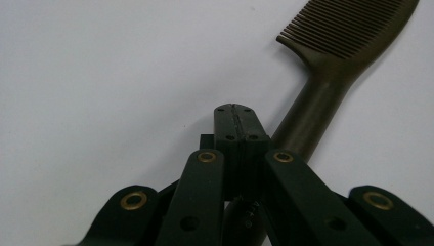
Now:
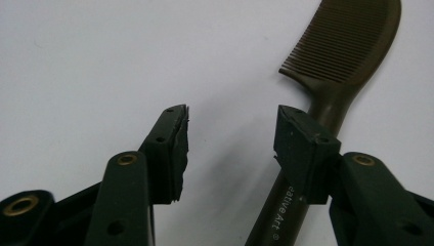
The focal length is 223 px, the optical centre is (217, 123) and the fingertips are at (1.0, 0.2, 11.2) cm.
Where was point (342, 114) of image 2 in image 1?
[341, 93]
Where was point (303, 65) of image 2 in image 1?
[305, 34]
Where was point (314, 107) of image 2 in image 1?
[311, 84]
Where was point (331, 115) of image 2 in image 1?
[327, 94]
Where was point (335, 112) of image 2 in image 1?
[333, 90]
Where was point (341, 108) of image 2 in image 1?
[340, 86]
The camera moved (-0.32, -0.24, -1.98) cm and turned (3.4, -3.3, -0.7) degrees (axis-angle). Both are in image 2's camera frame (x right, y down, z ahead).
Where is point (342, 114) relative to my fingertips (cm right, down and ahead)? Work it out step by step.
In image 1: (341, 93)
Lens distortion: small
With the camera's turn undone = (341, 93) rotated by (-3.4, 3.3, 0.7) degrees = (358, 107)
Disparity in x = 358 − 342 = 16 px
Pixels from centre = 358 − 217 = 141 px
Depth = (focal length × move right − pixels from centre × move ahead) / disparity = (223 × (-0.32) − 141 × (-1.98)) / 16 = (-71.36 − (-279.18)) / 16 = 207.82 / 16 = 13.0 cm
Right of the camera = (x − centre x) × depth / focal length = (342 − 217) × 13.0 / 223 = 7.3 cm
Down from the camera = (y − centre y) × depth / focal length = (114 − 123) × 13.0 / 223 = -0.5 cm
From the fingertips = (right, down, depth) − fingertips = (7.3, -0.5, 13.0) − (1.0, 0.2, 11.2) = (6.3, -0.7, 1.8) cm
Between the fingers? no
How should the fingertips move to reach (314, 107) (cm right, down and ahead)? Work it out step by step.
In image 1: (311, 84)
Lens distortion: small
With the camera's turn undone = (311, 84) rotated by (-3.4, 3.3, 0.7) degrees = (326, 98)
Disparity in x = 326 − 314 = 12 px
Pixels from centre = 326 − 217 = 109 px
Depth = (focal length × move right − pixels from centre × move ahead) / disparity = (223 × (-0.32) − 109 × (-1.98)) / 12 = (-71.36 − (-215.82)) / 12 = 144.46 / 12 = 12.0 cm
Right of the camera = (x − centre x) × depth / focal length = (314 − 217) × 12.0 / 223 = 5.2 cm
Down from the camera = (y − centre y) × depth / focal length = (107 − 123) × 12.0 / 223 = -0.9 cm
From the fingertips = (right, down, depth) − fingertips = (5.2, -0.9, 12.0) − (1.0, 0.2, 11.2) = (4.2, -1.1, 0.8) cm
Between the fingers? maybe
